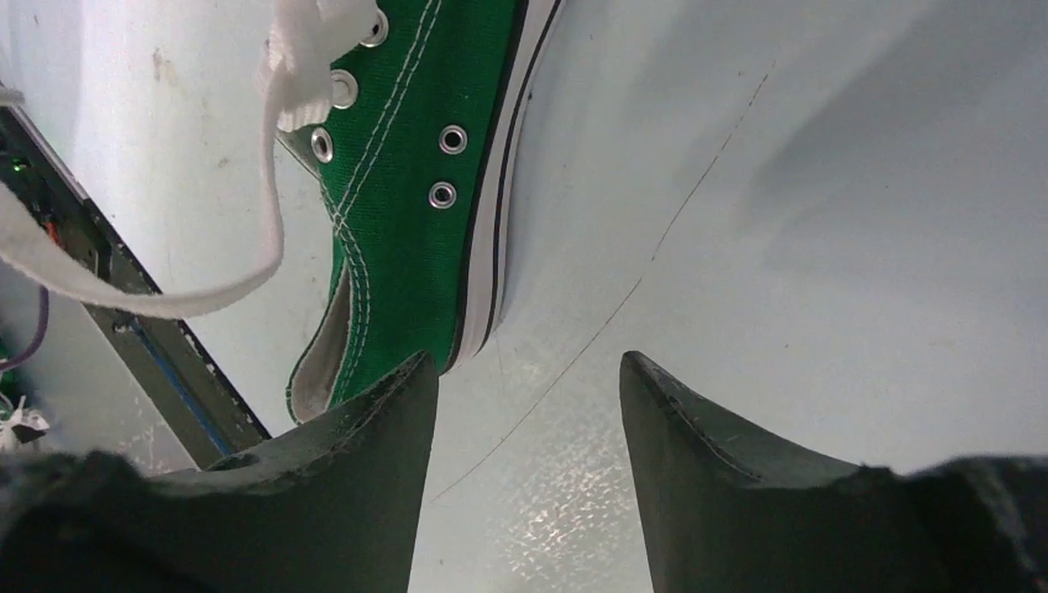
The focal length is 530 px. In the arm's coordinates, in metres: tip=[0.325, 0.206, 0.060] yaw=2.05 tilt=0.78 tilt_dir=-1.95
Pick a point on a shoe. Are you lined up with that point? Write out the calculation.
Shoe: at (413, 142)
Spot straight below the gripper: (607, 306)
Offset right in the image: about -0.037 m
Offset up in the image: about 0.059 m
Image right, in the arm's axes = (cos(yaw), sin(yaw)) = (cos(2.05), sin(2.05)) = (-0.461, 0.887)
Image up, in the arm's axes = (-sin(yaw), cos(yaw)) = (-0.887, -0.461)
Move = offset right * image right + offset up * image up = -0.037 * (-0.461, 0.887) + 0.059 * (-0.887, -0.461) = (-0.035, -0.060) m
Goal = tip + move = (0.325, 0.206) + (-0.035, -0.060) = (0.290, 0.146) m
Length of the move = sqrt((-0.035)^2 + (-0.060)^2) = 0.069 m
Lined up (within 0.02 m)? 0.069 >= 0.02, so no
